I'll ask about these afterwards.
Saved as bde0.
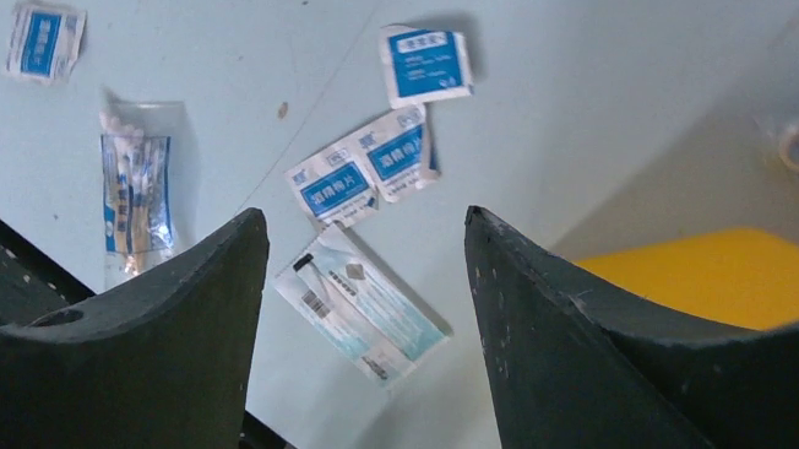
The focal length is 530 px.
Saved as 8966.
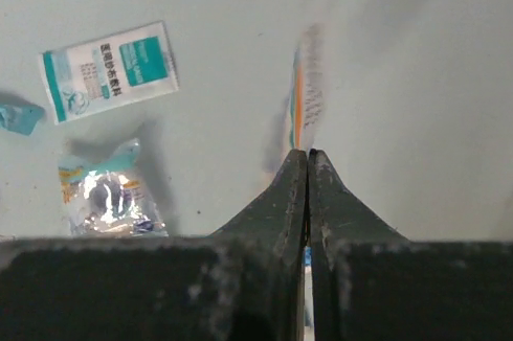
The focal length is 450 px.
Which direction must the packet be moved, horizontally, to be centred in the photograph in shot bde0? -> Right.
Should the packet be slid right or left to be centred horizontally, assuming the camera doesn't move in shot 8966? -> Right.
